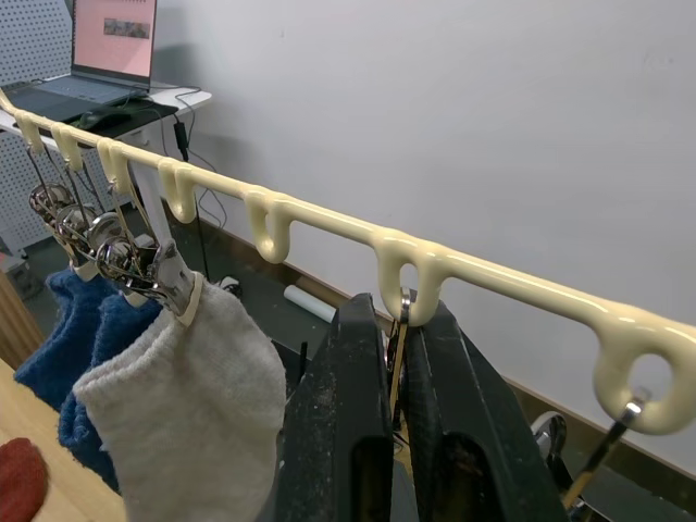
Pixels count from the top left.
- Is the surface at (643,20) set back farther from the camera than the surface at (430,260)? Answer yes or no.
- yes
- How far away from the viewer does the surface at (638,334) sit?
- about 66 mm
- Depth check: which is nearer the camera, the surface at (66,479) or the surface at (151,411)?
- the surface at (151,411)
- Depth of the surface at (348,224) from the viewer?
- about 89 mm
- Could you estimate how far the surface at (570,312) is from the camera?
- about 70 mm
- Determine the distance from the surface at (638,334) to the surface at (430,260).
- about 35 mm
- distance from the surface at (570,312) to the surface at (66,479)?
- about 362 mm
- Measure the surface at (348,224) to the surface at (643,20), straight line.
- about 717 mm
